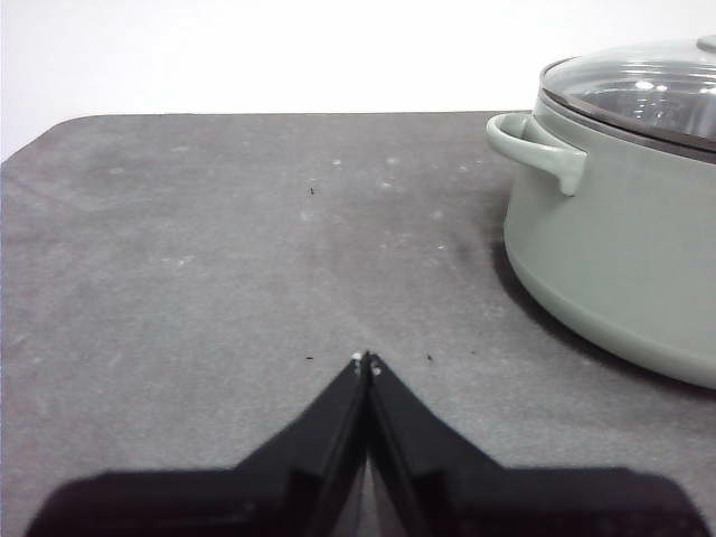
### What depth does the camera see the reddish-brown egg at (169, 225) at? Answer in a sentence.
I can't see the reddish-brown egg here.

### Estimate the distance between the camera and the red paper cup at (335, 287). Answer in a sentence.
The camera can't see the red paper cup from here.

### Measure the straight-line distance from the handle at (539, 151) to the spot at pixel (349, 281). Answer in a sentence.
Measured in 3D, the distance from the handle at (539, 151) to the spot at pixel (349, 281) is 16 centimetres.

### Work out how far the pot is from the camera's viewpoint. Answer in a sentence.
In this image, the depth of the pot is roughly 26 centimetres.

